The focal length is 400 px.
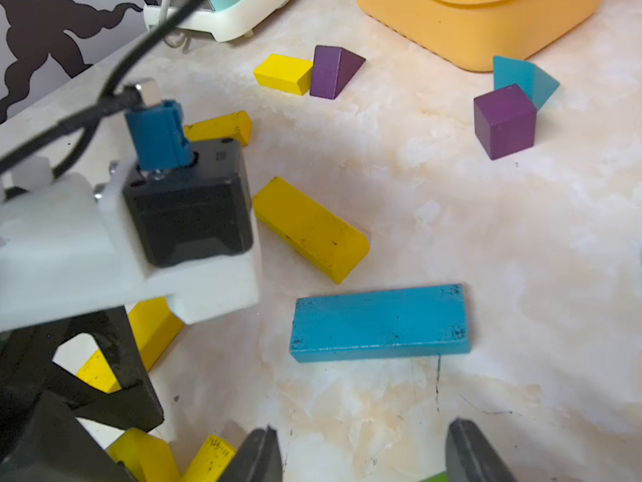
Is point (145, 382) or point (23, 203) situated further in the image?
point (145, 382)

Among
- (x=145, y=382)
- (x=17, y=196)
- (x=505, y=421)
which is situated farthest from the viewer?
(x=145, y=382)

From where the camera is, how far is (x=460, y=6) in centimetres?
26.5

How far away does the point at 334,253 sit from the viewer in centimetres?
23.9

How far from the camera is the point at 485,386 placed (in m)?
0.186

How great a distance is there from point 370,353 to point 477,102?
0.163 metres

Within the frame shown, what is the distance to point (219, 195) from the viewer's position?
11.6cm

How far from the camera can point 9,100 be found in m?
0.589

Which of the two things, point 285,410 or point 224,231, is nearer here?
point 224,231

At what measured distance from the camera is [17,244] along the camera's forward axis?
0.129 meters

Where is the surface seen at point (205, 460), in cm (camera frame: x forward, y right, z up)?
(19.8, -5.2, -9.4)

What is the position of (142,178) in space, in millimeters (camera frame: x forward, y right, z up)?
(118, -49, 17)

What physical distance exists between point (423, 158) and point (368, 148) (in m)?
0.045

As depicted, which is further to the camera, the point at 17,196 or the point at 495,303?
the point at 495,303

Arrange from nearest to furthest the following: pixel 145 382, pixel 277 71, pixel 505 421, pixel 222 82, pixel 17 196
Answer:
pixel 17 196
pixel 505 421
pixel 145 382
pixel 277 71
pixel 222 82

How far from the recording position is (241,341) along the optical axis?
24.6 cm

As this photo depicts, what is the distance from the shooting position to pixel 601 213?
8.35 inches

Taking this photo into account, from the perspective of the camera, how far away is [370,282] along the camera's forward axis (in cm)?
23.8

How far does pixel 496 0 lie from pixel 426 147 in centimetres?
9.9

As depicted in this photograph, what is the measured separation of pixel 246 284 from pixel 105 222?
42mm

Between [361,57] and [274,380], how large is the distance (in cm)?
27.7

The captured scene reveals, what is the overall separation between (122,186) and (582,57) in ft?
1.066

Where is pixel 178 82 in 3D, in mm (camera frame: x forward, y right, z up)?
(464, -158, 167)
